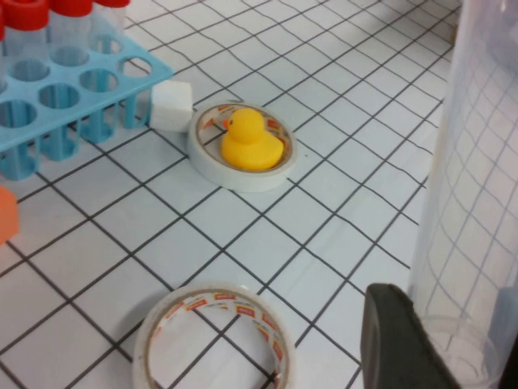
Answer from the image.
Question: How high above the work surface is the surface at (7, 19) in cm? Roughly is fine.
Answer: It's 10 centimetres up.

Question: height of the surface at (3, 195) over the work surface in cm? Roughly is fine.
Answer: Its height is 4 centimetres.

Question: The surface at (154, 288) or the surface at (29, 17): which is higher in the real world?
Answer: The surface at (29, 17) is higher.

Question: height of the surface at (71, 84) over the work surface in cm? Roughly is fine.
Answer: It's 5 centimetres up.

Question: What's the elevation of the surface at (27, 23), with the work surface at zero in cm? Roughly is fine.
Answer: It's 10 centimetres up.

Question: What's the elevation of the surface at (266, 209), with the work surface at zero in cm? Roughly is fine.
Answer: It's 0 centimetres up.

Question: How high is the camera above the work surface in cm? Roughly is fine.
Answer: The camera is at 28 centimetres.

